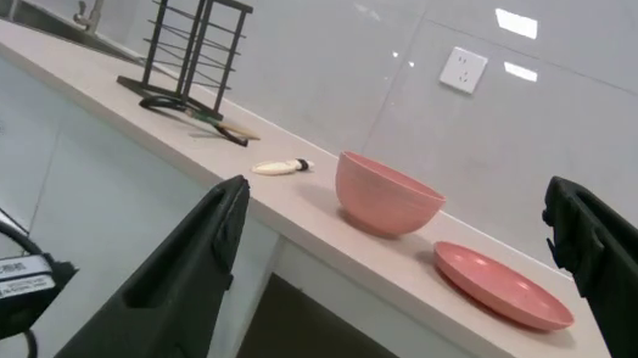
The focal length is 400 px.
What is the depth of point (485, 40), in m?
0.860
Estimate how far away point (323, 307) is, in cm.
39.7
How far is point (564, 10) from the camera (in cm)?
79.7
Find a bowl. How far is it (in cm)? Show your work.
Position in the image: (390, 203)
Edge pixels: (336, 180), (425, 222)
Apparent span = √((425 - 336)² + (222 - 180)²) = 98 px
True span ≈ 11.8 cm
Distance = focal length · true span / apparent span = 400 · 11.8 / 98 = 48.2 cm
